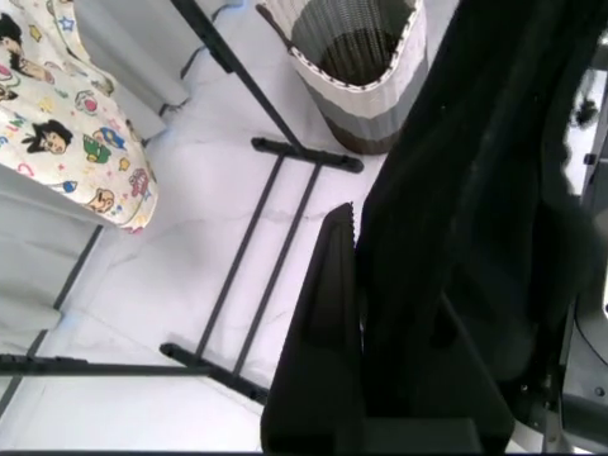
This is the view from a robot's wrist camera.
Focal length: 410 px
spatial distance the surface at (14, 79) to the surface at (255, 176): 0.86 m.
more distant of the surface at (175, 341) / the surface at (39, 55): The surface at (175, 341).
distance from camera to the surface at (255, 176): 1.39 m.
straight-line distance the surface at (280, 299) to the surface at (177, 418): 0.45 m.
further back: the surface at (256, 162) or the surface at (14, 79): The surface at (256, 162).
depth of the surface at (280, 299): 1.21 m.
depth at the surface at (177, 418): 1.19 m.
